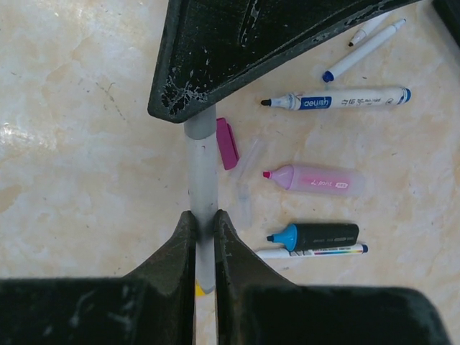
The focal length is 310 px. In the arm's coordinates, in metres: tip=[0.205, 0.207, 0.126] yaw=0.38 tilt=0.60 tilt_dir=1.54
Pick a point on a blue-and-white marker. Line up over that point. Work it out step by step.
Blue-and-white marker: pixel (387, 96)
Spot straight below the gripper: (173, 156)
Error right in the image ≈ 0.184 m
Error up in the image ≈ 0.047 m
Image right, in the arm's axes = (cos(yaw), sin(yaw)) = (cos(0.38), sin(0.38)) = (0.929, 0.371)
Image up, in the arm's axes = (-sin(yaw), cos(yaw)) = (-0.371, 0.929)
Move = error right × image right + error up × image up = 0.184 × (0.929, 0.371) + 0.047 × (-0.371, 0.929) = (0.153, 0.112) m
Target = tip + move = (0.205, 0.207) + (0.153, 0.112) = (0.358, 0.319) m
Distance to move = √(0.153² + 0.112²) = 0.190 m
Lined up before the move (within 0.02 m)? 0.190 ≥ 0.02, so no
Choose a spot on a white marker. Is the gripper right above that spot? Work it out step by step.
White marker: pixel (354, 57)
Spot straight below the gripper: (173, 156)
Error right in the image ≈ 0.152 m
Error up in the image ≈ 0.079 m
Image right, in the arm's axes = (cos(yaw), sin(yaw)) = (cos(0.38), sin(0.38)) = (0.929, 0.371)
Image up, in the arm's axes = (-sin(yaw), cos(yaw)) = (-0.371, 0.929)
Move = error right × image right + error up × image up = 0.152 × (0.929, 0.371) + 0.079 × (-0.371, 0.929) = (0.112, 0.130) m
Target = tip + move = (0.205, 0.207) + (0.112, 0.130) = (0.317, 0.337) m
Distance to move = √(0.112² + 0.130²) = 0.172 m
Lined up (within 0.02 m)? 0.172 ≥ 0.02, so no
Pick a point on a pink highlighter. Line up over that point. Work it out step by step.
Pink highlighter: pixel (295, 177)
Spot straight below the gripper: (173, 156)
Error right in the image ≈ 0.103 m
Error up in the image ≈ -0.022 m
Image right, in the arm's axes = (cos(yaw), sin(yaw)) = (cos(0.38), sin(0.38)) = (0.929, 0.371)
Image up, in the arm's axes = (-sin(yaw), cos(yaw)) = (-0.371, 0.929)
Move = error right × image right + error up × image up = 0.103 × (0.929, 0.371) + (-0.022) × (-0.371, 0.929) = (0.104, 0.018) m
Target = tip + move = (0.205, 0.207) + (0.104, 0.018) = (0.309, 0.225) m
Distance to move = √(0.104² + 0.018²) = 0.106 m
Lined up before the move (within 0.02 m)? 0.106 ≥ 0.02, so no
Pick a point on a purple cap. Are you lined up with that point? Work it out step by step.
Purple cap: pixel (226, 139)
Spot straight below the gripper: (173, 156)
Error right in the image ≈ 0.041 m
Error up in the image ≈ 0.014 m
Image right, in the arm's axes = (cos(yaw), sin(yaw)) = (cos(0.38), sin(0.38)) = (0.929, 0.371)
Image up, in the arm's axes = (-sin(yaw), cos(yaw)) = (-0.371, 0.929)
Move = error right × image right + error up × image up = 0.041 × (0.929, 0.371) + 0.014 × (-0.371, 0.929) = (0.033, 0.028) m
Target = tip + move = (0.205, 0.207) + (0.033, 0.028) = (0.238, 0.235) m
Distance to move = √(0.033² + 0.028²) = 0.043 m
Lined up (within 0.02 m)? 0.043 ≥ 0.02, so no
